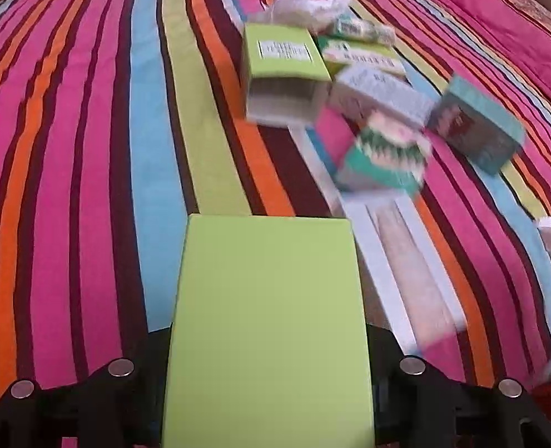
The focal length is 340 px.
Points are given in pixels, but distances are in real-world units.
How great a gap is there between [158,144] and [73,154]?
0.207 ft

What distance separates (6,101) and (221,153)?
0.721 feet

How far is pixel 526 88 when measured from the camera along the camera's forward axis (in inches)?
16.44

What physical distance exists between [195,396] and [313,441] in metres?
0.029

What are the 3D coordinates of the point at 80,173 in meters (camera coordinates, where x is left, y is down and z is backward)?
(0.128, -0.033, -0.198)

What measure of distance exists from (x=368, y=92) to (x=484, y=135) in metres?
0.108

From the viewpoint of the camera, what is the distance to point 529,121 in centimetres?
34.9

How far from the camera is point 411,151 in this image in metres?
0.223

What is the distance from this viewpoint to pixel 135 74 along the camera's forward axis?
264 mm

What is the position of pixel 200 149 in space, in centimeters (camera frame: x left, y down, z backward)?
(5.1, -5.1, -22.4)

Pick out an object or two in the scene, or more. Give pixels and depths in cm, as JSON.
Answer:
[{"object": "striped cover", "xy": [43, 138], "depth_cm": 21.0}, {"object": "flat white box", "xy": [405, 265], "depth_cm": 16.1}, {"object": "lime green box", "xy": [268, 350], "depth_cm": 8.0}, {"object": "open lime box", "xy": [282, 78], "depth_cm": 22.3}, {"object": "teal box", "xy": [475, 127], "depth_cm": 24.6}]

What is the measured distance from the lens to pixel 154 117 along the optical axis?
0.236 metres

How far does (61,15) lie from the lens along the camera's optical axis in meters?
0.324

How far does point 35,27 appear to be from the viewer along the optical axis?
0.306 meters

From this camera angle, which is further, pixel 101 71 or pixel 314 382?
pixel 101 71

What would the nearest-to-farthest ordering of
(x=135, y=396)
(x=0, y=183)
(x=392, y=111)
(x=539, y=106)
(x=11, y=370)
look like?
(x=135, y=396), (x=11, y=370), (x=0, y=183), (x=392, y=111), (x=539, y=106)

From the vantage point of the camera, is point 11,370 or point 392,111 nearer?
point 11,370

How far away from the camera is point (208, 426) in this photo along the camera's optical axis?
67 mm
